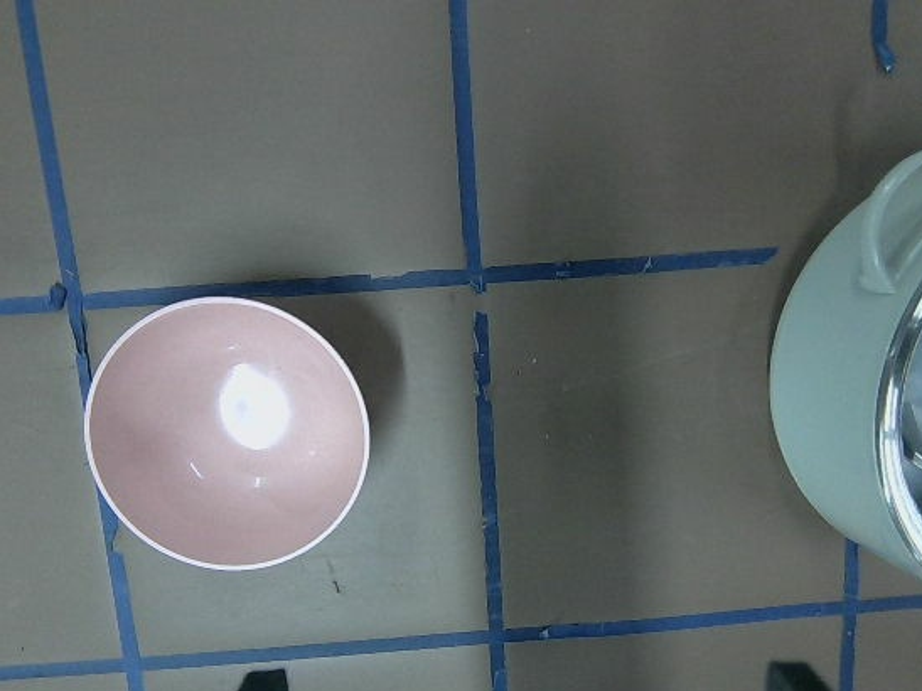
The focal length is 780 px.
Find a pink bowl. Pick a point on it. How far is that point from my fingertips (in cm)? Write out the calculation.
Where the fingertips would meet: at (521, 687), depth ≈ 16.0 cm
Pink bowl: at (230, 433), depth ≈ 47.0 cm
Ahead = object depth - fingertip depth = 47.0 - 16.0 = 31.0 cm
Right of the fingertips ≈ -15.3 cm
Down from the fingertips ≈ -4.0 cm
Straight-line distance = √(ahead² + right² + down²) = √(31.0² + (-15.3)² + (-4.0)²) = 34.8 cm
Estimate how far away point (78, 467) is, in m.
0.479
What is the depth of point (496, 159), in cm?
45.3
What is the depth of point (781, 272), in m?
0.473
